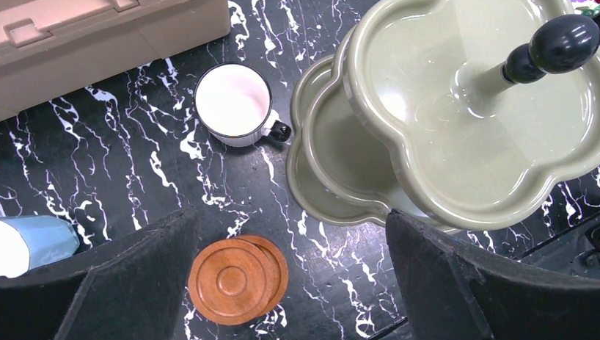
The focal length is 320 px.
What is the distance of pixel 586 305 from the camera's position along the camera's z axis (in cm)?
4.8

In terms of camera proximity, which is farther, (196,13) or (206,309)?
(206,309)

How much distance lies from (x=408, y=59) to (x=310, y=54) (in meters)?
0.269

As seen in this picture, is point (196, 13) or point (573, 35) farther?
point (196, 13)

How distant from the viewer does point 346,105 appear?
32.5 cm

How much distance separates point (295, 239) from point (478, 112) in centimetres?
29.7

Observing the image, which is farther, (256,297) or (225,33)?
(225,33)

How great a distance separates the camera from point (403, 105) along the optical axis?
0.738 feet

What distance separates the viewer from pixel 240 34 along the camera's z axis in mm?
464

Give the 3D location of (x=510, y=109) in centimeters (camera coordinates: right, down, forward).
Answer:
(15.6, -4.4, 23.4)

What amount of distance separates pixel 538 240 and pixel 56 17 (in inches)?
26.18

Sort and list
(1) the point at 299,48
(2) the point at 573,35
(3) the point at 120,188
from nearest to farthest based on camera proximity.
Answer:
(2) the point at 573,35
(3) the point at 120,188
(1) the point at 299,48

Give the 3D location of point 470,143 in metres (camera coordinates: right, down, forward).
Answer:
(0.123, -0.019, 0.228)

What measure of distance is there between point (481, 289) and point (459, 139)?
178 mm

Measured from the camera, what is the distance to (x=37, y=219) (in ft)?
1.175

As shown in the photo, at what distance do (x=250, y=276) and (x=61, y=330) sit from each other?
36.5 cm

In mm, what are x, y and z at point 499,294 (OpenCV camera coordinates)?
(42, 26, 66)

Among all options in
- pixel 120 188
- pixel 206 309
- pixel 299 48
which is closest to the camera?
pixel 206 309

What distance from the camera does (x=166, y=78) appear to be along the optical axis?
44.8 centimetres

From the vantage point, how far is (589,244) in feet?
1.655

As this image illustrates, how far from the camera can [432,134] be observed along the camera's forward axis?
0.740 feet

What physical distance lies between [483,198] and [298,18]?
1.235ft

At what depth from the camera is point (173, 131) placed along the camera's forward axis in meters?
0.444
